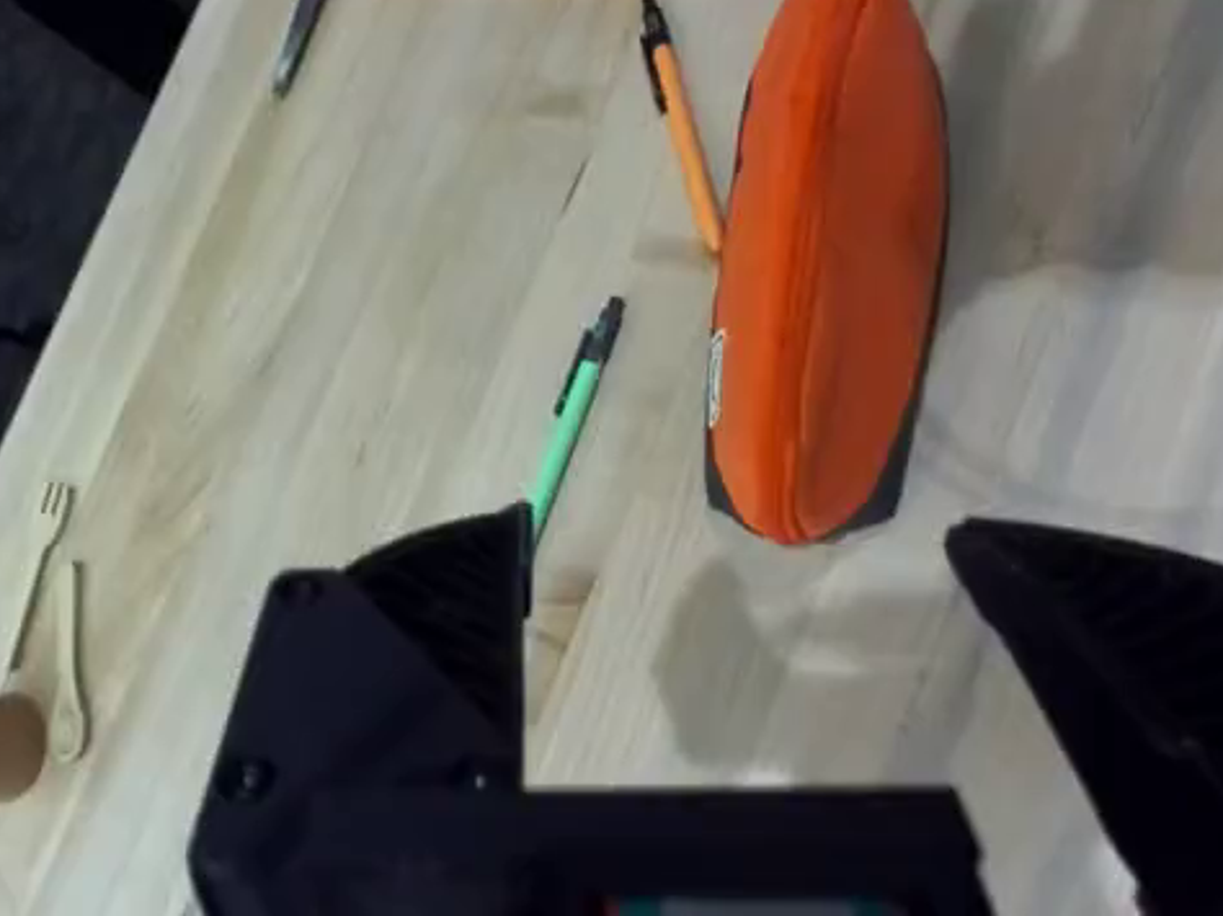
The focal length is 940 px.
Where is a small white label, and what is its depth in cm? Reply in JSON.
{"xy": [718, 339], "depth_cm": 37.0}
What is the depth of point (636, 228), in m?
0.453
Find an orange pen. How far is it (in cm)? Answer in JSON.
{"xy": [654, 27], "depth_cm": 46.1}
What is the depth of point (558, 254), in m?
0.467
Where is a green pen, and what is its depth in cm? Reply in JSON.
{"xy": [597, 344], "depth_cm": 44.0}
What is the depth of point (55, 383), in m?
0.589
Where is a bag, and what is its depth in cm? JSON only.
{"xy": [832, 256], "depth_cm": 32.8}
